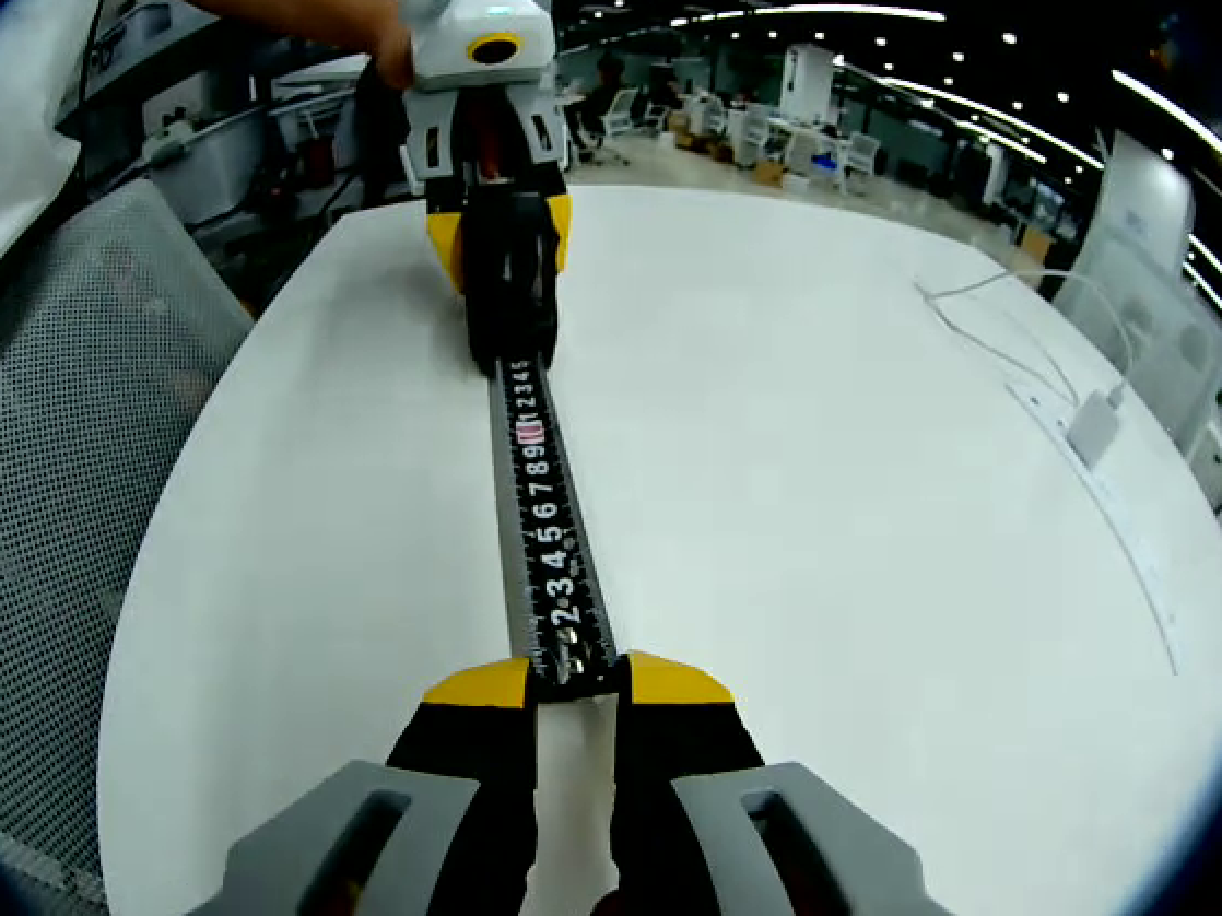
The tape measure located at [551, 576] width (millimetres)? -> It measures about 29 mm.
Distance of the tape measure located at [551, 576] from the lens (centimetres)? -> Close to 14.3 cm.
